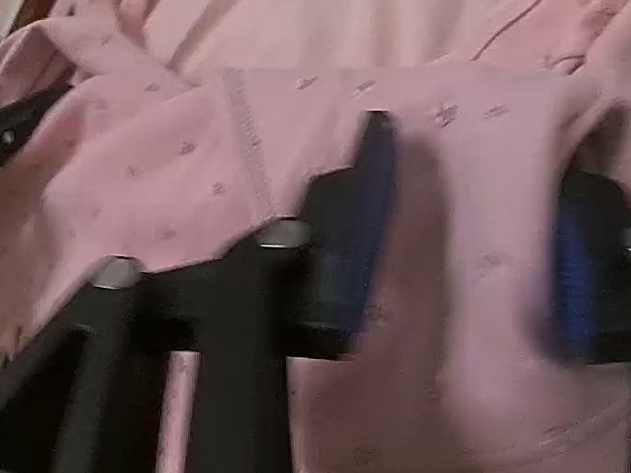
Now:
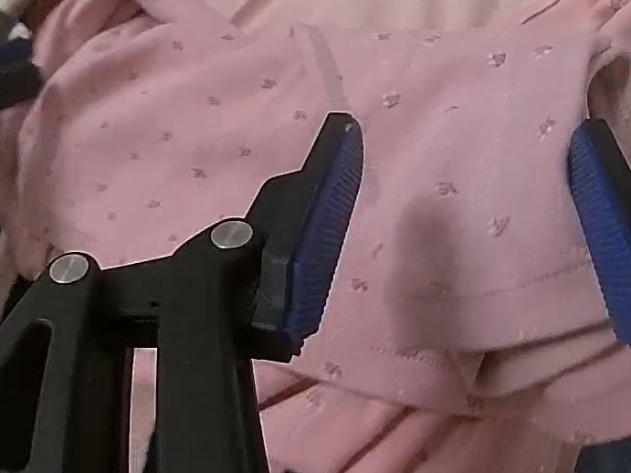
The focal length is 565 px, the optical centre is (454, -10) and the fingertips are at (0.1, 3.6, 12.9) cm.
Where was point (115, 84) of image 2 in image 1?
[49, 151]
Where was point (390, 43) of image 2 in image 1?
[316, 91]
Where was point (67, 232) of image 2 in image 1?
[29, 313]
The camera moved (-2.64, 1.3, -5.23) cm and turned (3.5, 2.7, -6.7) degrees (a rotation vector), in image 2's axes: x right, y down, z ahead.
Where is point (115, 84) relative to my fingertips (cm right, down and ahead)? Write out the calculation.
Same point in image 1: (49, 151)
Lens distortion: too large to triangulate
Depth ≈ 22.4 cm
Right of the camera ≈ -15.6 cm
Down from the camera ≈ 4.3 cm
From the fingertips = (right, down, depth) - fingertips = (-15.6, 4.3, 22.4) - (0.1, 3.6, 12.9) = (-15.7, 0.7, 9.5) cm
Between the fingers? no
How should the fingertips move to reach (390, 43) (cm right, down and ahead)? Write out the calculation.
Same point in image 1: (316, 91)
Lens distortion: small
With the camera's turn undone = (316, 91) rotated by (-3.5, -2.7, 6.7) degrees = (272, 110)
Disparity in x = 272 - 390 = -118 px
Pixels from centre = 272 - 454 = -182 px
Depth = (focal length × move right - pixels from centre × move ahead) / disparity = (565 × (-2.64) - (-182) × (-5.23)) / (-118) = (-1491.6 - 951.86) / (-118) = -2443.46 / (-118) = 20.7 cm
Right of the camera = (x - centre x) × depth / focal length = (390 - 454) × 20.7 / 565 = -2.3 cm
Down from the camera = (y - centre y) × depth / focal length = (43 - (-10)) × 20.7 / 565 = 1.9 cm
From the fingertips = (right, down, depth) - fingertips = (-2.3, 1.9, 20.7) - (0.1, 3.6, 12.9) = (-2.4, -1.7, 7.8) cm
Between the fingers? no
